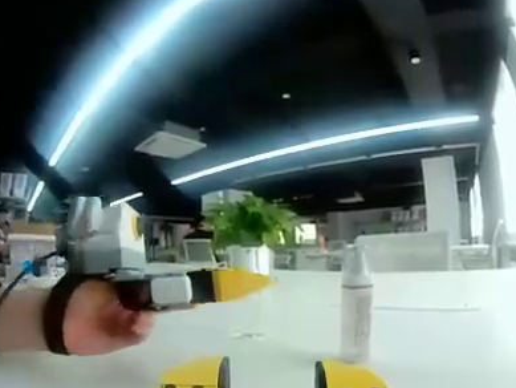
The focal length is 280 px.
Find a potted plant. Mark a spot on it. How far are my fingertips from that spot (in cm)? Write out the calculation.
Where the fingertips would meet: pixel (305, 342), depth: about 12.8 cm
Potted plant: pixel (247, 225), depth: about 98.5 cm
Forward = object depth - fingertip depth = 98.5 - 12.8 = 85.7 cm
Right of the fingertips: about -13.3 cm
Down from the fingertips: about -6.2 cm
Straight-line distance = sqrt(forward^2 + right^2 + down^2) = sqrt(85.7^2 + (-13.3)^2 + (-6.2)^2) = 86.9 cm
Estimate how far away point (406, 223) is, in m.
5.34
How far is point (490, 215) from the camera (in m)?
4.08
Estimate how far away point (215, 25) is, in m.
2.01
